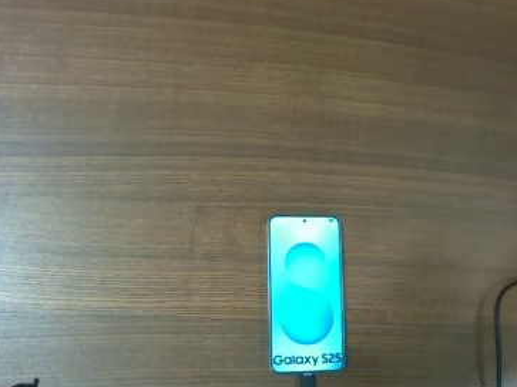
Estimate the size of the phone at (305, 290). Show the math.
True span ~ 14.4 cm
Edges: (304, 217), (308, 372)
Span in pixels = sqrt((308 - 304)**2 + (372 - 217)**2) = 155 px
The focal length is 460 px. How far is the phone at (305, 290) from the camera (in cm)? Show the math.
Distance = focal length * true span / span in pixels = 460 * 14.4 / 155 = 42.7 cm
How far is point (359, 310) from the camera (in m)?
0.446
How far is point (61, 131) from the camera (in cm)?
41.9
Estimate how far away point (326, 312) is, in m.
0.431
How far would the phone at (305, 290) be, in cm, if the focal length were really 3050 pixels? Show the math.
Distance = focal length * true span / span in pixels = 3050 * 14.4 / 155 = 283.4 cm
